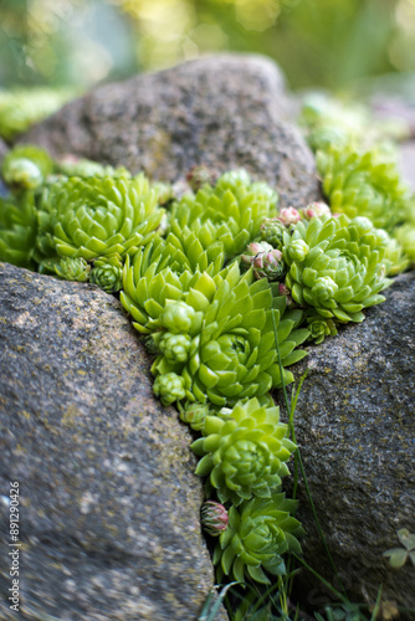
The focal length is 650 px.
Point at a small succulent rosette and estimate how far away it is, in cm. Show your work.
Location: (230, 338)
Opposite edges: (152, 367), (302, 314)
Span in the image = √((302 - 152)² + (367 - 314)²) = 159 px
Real span ≈ 6.9 cm
Depth = focal length × real span / span in the image = 650 × 6.9 / 159 = 28.2 cm
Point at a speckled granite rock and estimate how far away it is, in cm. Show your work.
Location: (190, 124)
Opposite edges: (26, 134), (297, 132)
Span in the image = √((297 - 26)² + (134 - 132)²) = 271 px
Real span ≈ 17.2 cm
Depth = focal length × real span / span in the image = 650 × 17.2 / 271 = 41.3 cm
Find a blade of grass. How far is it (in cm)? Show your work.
Location: (301, 465)
Opposite edges: (271, 313), (343, 591)
Span in the image = √((343 - 271)² + (591 - 313)²) = 287 px
Real span ≈ 12.2 cm
Depth = focal length × real span / span in the image = 650 × 12.2 / 287 = 27.6 cm
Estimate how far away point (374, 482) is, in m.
0.27
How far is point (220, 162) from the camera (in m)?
0.39
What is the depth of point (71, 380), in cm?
26.8
